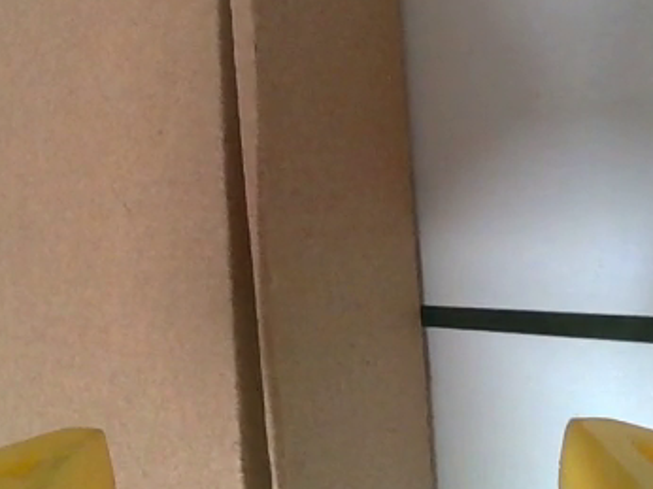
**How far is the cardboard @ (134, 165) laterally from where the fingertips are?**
left by 0.035 m

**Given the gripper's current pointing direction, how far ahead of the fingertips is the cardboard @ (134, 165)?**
0.055 m

